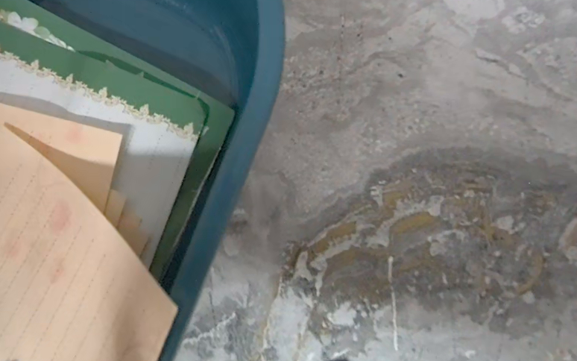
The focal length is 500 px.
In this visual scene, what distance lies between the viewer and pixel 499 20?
7.09 inches

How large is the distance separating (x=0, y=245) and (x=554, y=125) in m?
0.182

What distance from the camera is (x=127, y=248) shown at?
14.6 cm

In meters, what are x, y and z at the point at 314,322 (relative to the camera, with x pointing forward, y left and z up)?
(0.176, -0.006, -0.042)

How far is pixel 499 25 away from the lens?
180 mm

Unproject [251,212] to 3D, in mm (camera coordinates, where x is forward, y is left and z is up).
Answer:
(178, 15, -10)

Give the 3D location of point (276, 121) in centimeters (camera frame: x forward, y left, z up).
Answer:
(17.9, 0.6, 2.0)

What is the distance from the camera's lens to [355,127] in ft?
0.587

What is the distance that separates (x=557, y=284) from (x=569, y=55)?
0.218 feet

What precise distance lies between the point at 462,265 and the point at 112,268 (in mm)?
109

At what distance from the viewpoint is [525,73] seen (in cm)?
17.9

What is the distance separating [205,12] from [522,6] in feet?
0.345

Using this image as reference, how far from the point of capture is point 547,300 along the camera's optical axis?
0.176 meters

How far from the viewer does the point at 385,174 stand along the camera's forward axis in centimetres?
17.8

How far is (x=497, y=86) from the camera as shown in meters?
0.179

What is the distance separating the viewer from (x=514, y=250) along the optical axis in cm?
17.7

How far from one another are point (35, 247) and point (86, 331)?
32 millimetres

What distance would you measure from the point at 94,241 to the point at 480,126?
0.422 ft
